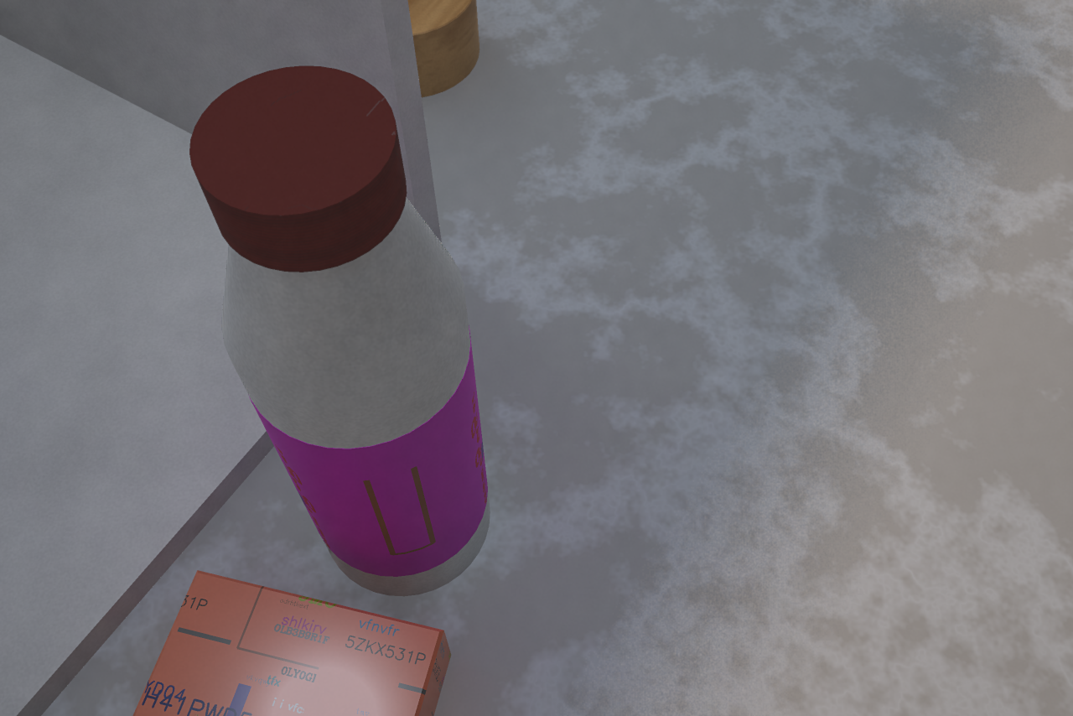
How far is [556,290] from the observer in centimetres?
30.1

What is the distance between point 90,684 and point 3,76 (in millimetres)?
218

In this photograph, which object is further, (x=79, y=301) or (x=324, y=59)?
(x=79, y=301)

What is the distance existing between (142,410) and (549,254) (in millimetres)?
128

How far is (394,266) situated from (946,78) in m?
0.271

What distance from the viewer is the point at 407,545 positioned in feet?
0.728

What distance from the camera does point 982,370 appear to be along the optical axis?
28.5 centimetres

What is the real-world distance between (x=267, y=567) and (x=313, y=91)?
0.147 m

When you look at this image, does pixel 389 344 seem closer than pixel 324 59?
Yes

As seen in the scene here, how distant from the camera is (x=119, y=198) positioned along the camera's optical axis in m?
0.310

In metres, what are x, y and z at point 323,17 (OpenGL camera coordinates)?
(-0.051, 0.082, -0.236)

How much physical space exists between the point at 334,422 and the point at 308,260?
37 mm

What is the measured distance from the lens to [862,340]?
0.953 ft

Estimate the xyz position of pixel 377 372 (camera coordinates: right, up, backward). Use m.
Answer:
(-0.027, -0.002, -0.164)

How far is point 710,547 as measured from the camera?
257 millimetres

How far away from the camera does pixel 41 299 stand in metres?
0.289

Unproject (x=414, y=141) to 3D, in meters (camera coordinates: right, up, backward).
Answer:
(-0.033, 0.058, -0.261)

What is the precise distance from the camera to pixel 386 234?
5.87 inches

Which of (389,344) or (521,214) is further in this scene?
(521,214)

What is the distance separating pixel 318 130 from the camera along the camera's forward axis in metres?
0.143

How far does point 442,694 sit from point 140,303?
0.145 m

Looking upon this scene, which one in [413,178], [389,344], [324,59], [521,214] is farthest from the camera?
[521,214]

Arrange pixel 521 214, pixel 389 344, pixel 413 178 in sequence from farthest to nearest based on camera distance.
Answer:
pixel 521 214 → pixel 413 178 → pixel 389 344
